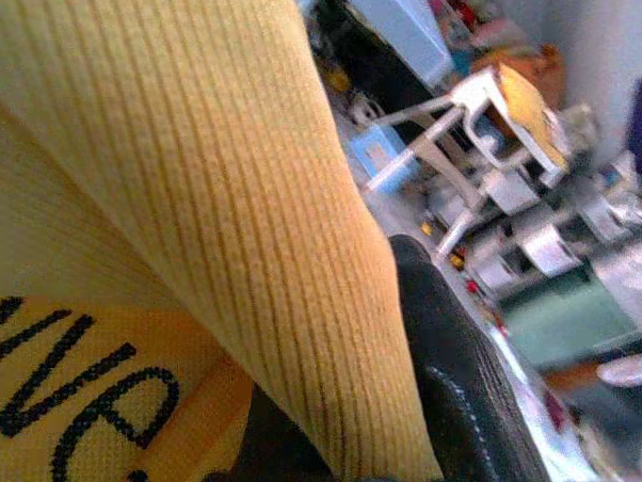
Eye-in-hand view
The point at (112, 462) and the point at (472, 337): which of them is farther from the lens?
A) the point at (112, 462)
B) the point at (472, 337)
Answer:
A) the point at (112, 462)
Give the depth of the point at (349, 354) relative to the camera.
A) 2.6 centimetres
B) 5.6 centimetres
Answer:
B) 5.6 centimetres
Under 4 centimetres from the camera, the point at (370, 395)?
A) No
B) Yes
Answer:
A) No
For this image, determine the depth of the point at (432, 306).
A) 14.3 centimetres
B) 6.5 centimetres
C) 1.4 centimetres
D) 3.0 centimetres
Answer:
B) 6.5 centimetres
